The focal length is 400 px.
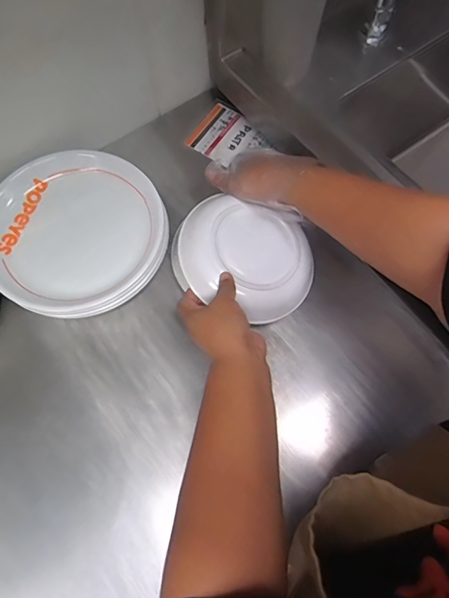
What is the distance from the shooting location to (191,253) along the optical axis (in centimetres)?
46.4

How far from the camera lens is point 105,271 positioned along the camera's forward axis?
0.629 m

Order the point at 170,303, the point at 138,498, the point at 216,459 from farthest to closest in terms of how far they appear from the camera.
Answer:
1. the point at 170,303
2. the point at 138,498
3. the point at 216,459

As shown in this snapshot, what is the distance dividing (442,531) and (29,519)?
1.352ft

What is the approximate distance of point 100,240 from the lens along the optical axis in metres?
0.624

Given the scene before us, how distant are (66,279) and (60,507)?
31.0 centimetres

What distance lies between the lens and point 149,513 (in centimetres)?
43.3

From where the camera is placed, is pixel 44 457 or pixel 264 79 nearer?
pixel 44 457

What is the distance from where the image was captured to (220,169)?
500 mm

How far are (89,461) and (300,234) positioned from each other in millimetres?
369

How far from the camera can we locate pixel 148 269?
0.506 metres

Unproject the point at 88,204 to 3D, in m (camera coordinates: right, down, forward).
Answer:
(-0.209, -0.144, 0.609)

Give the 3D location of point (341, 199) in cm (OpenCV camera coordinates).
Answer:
(11.4, -9.7, 38.8)

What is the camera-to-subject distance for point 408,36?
759 millimetres

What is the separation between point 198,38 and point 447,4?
460mm

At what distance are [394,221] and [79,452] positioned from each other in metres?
0.420

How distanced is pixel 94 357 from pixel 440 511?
390 millimetres

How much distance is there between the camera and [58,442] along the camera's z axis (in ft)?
1.537

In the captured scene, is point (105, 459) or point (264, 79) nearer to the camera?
point (105, 459)

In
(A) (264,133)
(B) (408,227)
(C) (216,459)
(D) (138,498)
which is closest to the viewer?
(C) (216,459)

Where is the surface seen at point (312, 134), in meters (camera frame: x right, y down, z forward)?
(0.111, -0.208, 0.505)

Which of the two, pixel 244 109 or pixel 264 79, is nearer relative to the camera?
pixel 264 79

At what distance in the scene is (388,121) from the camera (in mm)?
899
